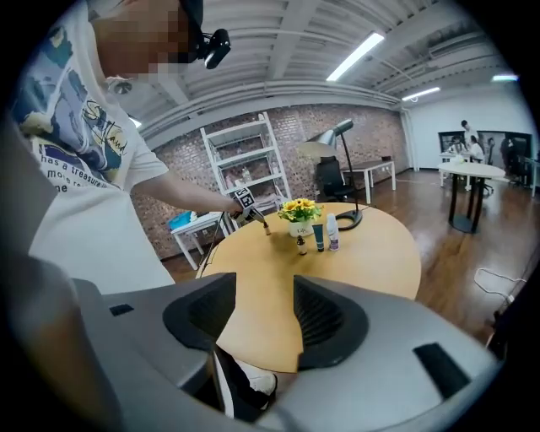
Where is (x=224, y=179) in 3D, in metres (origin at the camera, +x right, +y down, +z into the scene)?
(-0.816, -0.604, 2.356)

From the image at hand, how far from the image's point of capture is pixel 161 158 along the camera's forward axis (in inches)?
80.20

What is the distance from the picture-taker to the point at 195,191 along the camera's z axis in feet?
1.406

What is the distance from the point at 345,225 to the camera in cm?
55.3

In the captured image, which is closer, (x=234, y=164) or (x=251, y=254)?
(x=251, y=254)

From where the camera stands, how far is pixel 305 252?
465 millimetres

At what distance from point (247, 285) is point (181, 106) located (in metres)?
2.567

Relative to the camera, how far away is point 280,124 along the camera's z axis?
7.618ft

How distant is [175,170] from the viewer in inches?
85.08

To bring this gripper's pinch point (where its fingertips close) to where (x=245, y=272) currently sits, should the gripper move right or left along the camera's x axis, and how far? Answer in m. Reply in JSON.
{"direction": "left", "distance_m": 0.080}

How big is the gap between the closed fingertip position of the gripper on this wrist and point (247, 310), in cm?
31.0

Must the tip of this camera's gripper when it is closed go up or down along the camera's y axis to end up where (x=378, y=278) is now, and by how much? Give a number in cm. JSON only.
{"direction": "down", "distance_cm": 13.2}

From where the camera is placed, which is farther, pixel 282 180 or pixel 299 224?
pixel 282 180

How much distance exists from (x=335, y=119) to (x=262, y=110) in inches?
69.49

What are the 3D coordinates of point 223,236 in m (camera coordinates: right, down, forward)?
(-0.950, 0.570, 2.638)

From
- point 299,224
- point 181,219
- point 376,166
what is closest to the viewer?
point 299,224

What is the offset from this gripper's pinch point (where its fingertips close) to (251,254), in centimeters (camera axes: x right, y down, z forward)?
(-7.0, 15.9, 48.2)

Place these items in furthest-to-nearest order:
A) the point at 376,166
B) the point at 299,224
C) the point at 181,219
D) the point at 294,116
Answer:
the point at 294,116 → the point at 376,166 → the point at 181,219 → the point at 299,224

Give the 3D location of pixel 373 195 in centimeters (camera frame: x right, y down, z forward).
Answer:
(252.8, -35.9, 249.0)

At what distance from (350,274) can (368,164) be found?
10.428ft

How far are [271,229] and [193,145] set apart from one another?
242.3 cm

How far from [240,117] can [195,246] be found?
290.8 centimetres

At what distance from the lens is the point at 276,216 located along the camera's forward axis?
0.979 meters

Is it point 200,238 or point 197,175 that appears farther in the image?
point 200,238

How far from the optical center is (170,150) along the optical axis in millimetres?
2043

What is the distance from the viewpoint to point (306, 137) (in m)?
2.465

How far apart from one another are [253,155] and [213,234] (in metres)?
1.787
